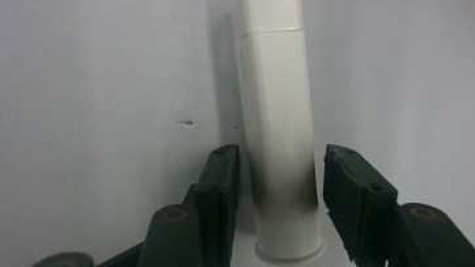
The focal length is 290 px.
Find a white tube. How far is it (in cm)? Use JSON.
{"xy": [276, 126], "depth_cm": 9.0}
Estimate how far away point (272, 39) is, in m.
0.086
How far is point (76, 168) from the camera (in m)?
0.096
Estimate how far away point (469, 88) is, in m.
0.139
